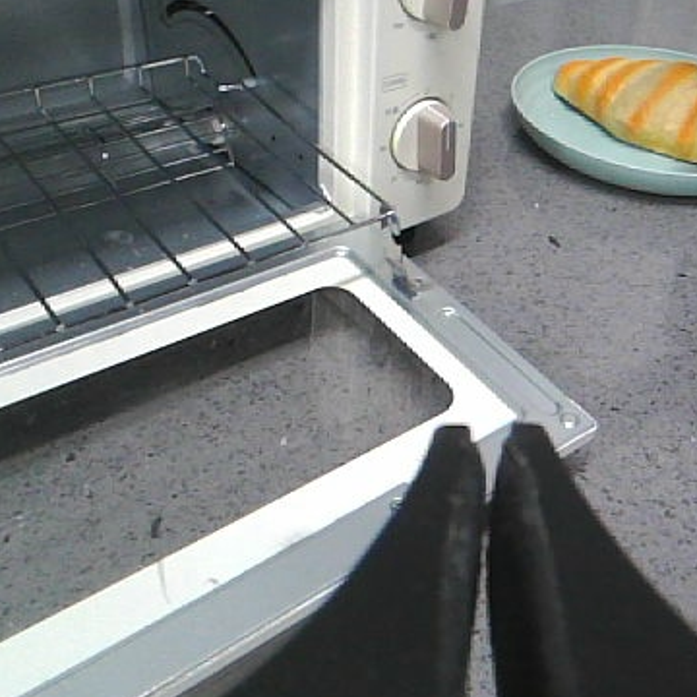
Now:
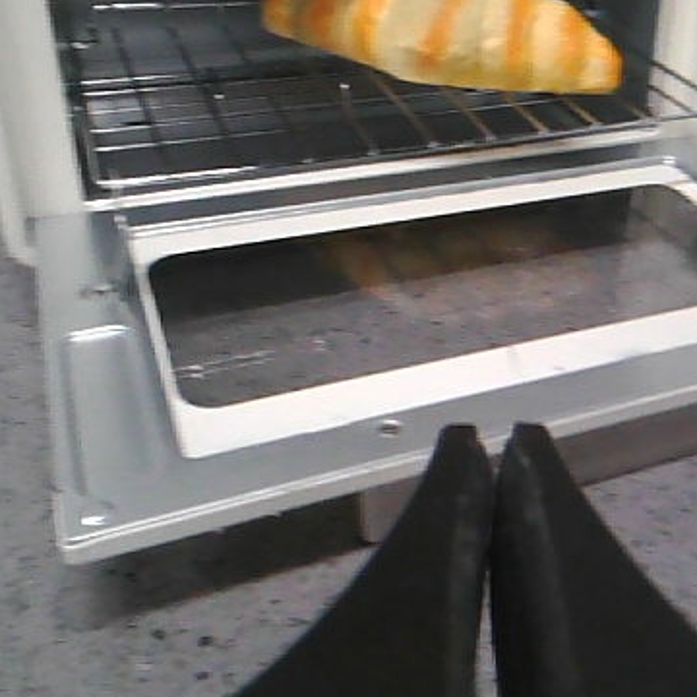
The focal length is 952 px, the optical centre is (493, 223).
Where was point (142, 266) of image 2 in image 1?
out of view
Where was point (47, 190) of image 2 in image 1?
out of view
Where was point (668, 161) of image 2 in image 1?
[342, 253]
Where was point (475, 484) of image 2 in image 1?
on the gripper
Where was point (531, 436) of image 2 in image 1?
on the gripper
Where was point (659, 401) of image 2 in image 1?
[321, 594]
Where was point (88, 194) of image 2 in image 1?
out of view
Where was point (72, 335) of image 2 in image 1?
out of view
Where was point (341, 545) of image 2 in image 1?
out of view
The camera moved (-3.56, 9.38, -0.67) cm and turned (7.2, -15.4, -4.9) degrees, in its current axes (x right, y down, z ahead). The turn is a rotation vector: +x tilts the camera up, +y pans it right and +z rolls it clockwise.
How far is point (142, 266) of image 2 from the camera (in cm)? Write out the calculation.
In image 1: out of view, so can't triangulate
Depth by eye ~ 34.1 cm
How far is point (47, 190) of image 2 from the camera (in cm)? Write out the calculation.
In image 1: out of view, so can't triangulate
Depth by eye ~ 34.1 cm
